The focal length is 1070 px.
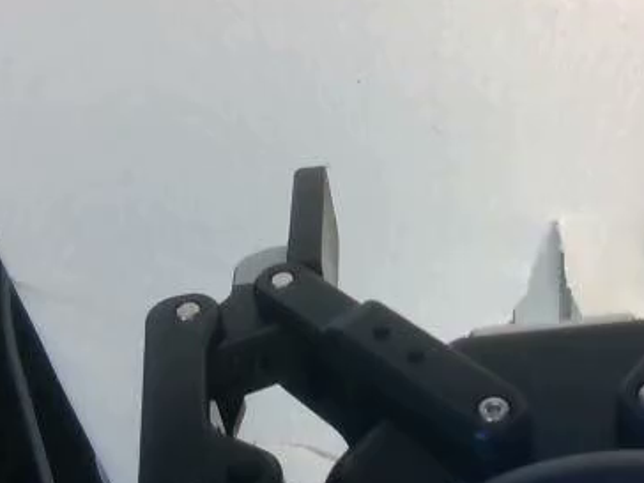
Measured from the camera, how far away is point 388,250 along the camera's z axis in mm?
721

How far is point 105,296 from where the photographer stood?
76.9cm

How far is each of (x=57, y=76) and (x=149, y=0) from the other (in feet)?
0.260

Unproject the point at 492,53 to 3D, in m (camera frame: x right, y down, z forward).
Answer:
(0.097, -0.106, 0.612)

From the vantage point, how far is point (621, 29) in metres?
0.596

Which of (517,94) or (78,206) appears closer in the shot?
(517,94)

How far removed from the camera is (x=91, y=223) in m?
0.722

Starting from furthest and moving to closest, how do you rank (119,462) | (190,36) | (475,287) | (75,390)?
1. (119,462)
2. (75,390)
3. (475,287)
4. (190,36)

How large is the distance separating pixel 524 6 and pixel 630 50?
6.8cm

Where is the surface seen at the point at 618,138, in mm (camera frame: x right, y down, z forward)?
(179, -62, 645)

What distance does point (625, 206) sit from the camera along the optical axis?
681 millimetres

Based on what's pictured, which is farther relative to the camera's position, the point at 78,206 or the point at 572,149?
the point at 78,206

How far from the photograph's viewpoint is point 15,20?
0.621 metres

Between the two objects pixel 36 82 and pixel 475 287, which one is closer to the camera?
pixel 36 82

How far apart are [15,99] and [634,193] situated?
0.381 metres

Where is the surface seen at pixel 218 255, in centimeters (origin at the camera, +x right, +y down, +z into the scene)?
(-7.0, 1.0, 73.3)

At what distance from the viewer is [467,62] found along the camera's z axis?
61.7 centimetres

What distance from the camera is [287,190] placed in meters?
0.691

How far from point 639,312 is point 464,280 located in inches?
5.03

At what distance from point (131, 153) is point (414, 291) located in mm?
212

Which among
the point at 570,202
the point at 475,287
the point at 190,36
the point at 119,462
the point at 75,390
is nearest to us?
the point at 190,36

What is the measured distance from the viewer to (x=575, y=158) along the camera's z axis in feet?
2.158

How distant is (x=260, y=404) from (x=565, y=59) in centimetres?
37.8
